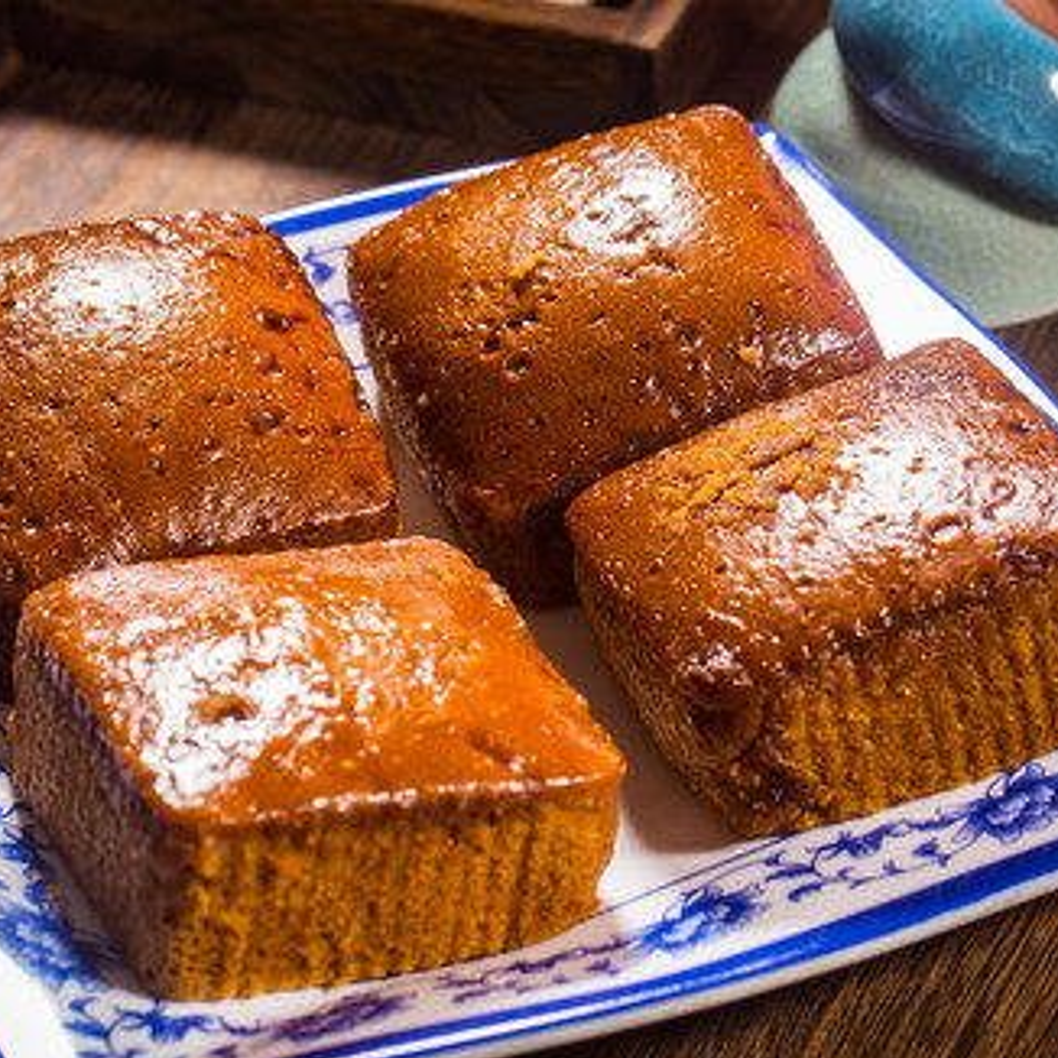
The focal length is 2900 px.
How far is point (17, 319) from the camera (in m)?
0.38
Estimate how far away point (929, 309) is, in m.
0.42
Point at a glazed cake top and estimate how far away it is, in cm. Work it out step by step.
Location: (316, 683)
Opposite edges: (24, 650), (595, 722)
Size in pixels = √((595 - 24)² + (722 - 650)²) = 576 px
True size ≈ 6.9 cm
Distance = focal length · true size / size in pixels = 2900 · 6.9 / 576 = 34.7 cm
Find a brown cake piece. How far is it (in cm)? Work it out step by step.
Location: (309, 767)
Opposite edges: (17, 722), (615, 812)
Size in pixels = √((615 - 17)² + (812 - 722)²) = 605 px
True size ≈ 7.1 cm
Distance = focal length · true size / size in pixels = 2900 · 7.1 / 605 = 34.0 cm
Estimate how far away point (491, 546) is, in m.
0.39
